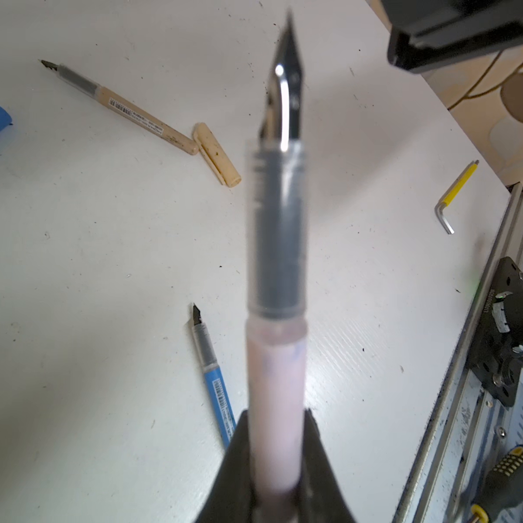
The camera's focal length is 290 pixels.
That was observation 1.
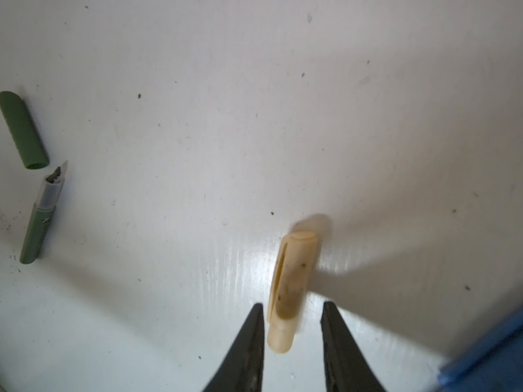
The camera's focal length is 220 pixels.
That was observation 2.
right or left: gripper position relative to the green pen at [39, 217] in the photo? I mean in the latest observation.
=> right
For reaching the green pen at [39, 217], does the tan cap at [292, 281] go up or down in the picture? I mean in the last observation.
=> up
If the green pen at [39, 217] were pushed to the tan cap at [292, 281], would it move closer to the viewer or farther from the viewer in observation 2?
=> closer
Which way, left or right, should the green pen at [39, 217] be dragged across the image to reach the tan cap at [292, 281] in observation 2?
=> right
